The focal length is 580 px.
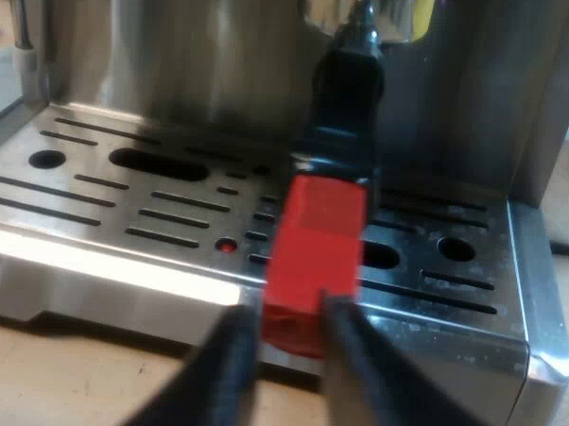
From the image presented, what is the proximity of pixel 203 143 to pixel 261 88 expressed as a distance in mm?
48

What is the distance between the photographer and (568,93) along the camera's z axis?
29.8 cm

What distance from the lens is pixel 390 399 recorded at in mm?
75

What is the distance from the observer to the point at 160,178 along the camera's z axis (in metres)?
0.315

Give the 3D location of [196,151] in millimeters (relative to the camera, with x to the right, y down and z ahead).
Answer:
(-52, -36, 339)

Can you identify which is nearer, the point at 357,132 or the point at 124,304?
the point at 357,132

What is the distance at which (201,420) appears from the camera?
7.0cm

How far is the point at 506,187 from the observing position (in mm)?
330

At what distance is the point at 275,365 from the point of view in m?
0.263

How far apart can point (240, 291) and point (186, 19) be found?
157 millimetres

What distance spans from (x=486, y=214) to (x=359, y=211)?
0.187m

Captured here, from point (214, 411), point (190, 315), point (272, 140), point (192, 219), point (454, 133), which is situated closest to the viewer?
point (214, 411)

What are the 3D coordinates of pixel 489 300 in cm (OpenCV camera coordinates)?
(9.3, 4.0, 26.2)

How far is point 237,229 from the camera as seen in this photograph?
288mm

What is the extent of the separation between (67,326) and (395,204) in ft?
0.608

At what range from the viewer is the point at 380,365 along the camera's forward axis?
3.35 inches

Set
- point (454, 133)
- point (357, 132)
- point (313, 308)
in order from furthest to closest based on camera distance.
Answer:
point (454, 133), point (357, 132), point (313, 308)

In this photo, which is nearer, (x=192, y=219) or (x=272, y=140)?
(x=192, y=219)

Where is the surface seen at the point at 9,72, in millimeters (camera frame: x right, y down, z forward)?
(-191, -98, 408)

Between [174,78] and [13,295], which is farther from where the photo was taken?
[174,78]

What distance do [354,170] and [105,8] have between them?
0.221 meters

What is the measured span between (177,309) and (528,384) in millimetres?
153

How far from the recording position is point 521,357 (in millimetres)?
241
